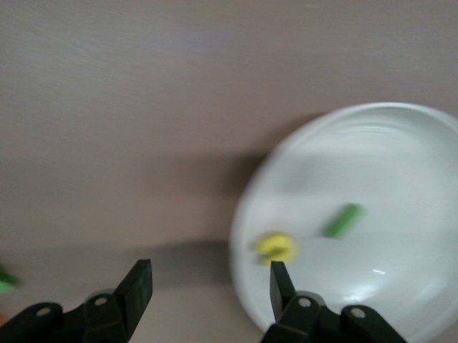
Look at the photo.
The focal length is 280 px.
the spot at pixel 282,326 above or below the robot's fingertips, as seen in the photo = below
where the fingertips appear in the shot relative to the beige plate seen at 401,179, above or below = below
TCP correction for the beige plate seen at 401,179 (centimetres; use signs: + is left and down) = (-14.1, -4.9)
